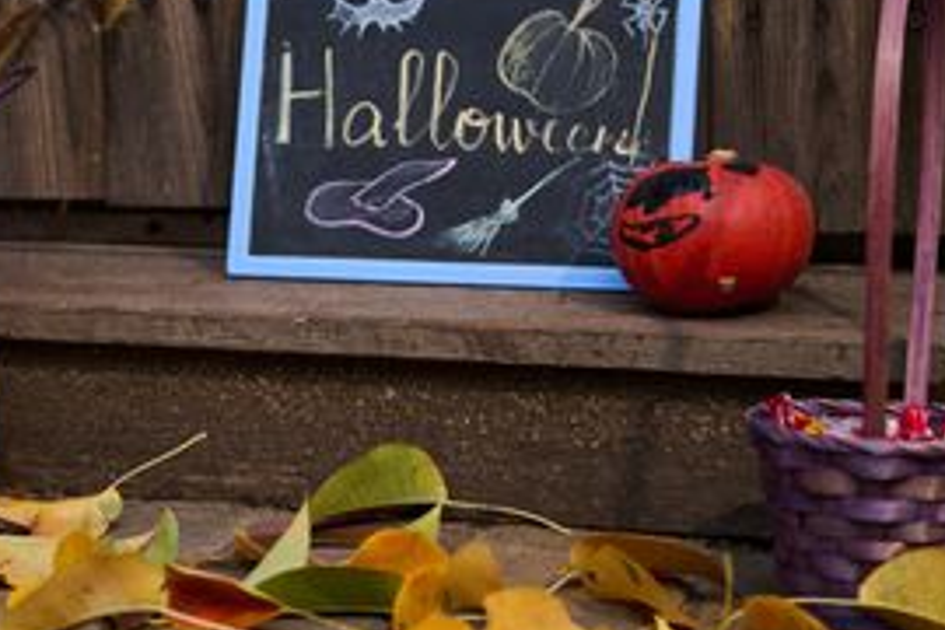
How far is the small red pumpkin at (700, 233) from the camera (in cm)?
270.5
